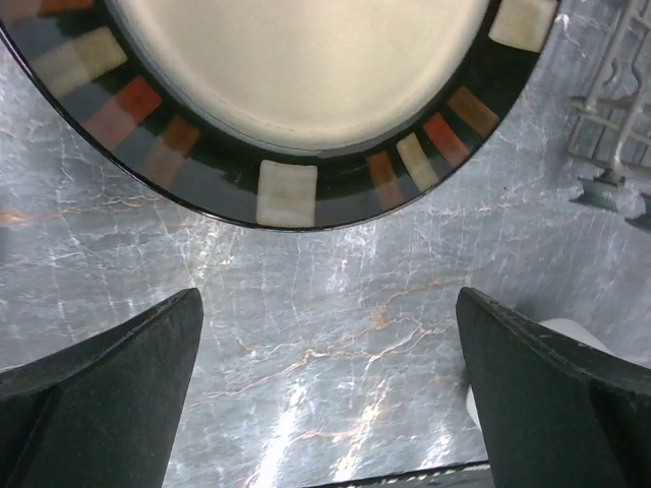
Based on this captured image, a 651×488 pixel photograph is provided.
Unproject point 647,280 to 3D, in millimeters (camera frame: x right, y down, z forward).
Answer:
(299, 34, 397)

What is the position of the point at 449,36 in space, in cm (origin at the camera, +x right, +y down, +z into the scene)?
(5.6, -9.4, 19.6)

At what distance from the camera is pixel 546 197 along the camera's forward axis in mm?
288

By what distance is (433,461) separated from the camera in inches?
14.30

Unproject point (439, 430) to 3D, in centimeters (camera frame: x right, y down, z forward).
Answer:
(9.2, 15.0, 34.9)

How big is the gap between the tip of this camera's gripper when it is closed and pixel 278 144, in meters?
0.071

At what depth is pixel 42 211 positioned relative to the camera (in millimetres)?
167

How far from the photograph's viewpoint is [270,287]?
0.737 ft

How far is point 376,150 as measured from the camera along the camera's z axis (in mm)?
199

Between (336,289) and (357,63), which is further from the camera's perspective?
(336,289)

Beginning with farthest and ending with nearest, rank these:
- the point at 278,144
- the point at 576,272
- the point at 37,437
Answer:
the point at 576,272 → the point at 278,144 → the point at 37,437

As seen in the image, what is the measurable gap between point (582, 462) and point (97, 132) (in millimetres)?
154

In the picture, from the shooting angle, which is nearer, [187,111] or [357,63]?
[187,111]

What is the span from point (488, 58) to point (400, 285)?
131 mm

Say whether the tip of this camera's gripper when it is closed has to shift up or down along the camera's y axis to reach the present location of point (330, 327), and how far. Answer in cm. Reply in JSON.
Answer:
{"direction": "down", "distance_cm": 2.9}

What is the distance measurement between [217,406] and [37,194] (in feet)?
0.462

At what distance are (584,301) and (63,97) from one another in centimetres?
38.7

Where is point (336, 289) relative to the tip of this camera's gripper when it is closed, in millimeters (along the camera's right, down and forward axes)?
(5, 6, 94)

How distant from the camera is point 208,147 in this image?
0.165m

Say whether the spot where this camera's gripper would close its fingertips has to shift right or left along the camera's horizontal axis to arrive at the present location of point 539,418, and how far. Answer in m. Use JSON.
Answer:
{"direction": "right", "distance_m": 0.043}

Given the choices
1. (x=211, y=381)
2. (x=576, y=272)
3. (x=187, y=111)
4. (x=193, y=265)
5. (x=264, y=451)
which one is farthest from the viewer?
(x=576, y=272)

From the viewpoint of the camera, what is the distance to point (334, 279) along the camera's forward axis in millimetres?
240

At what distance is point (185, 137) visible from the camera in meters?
0.160

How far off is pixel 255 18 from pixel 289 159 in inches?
2.10

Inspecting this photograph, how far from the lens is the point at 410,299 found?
272 mm

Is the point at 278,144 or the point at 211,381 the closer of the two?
the point at 278,144

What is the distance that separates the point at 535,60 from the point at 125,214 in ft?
0.643
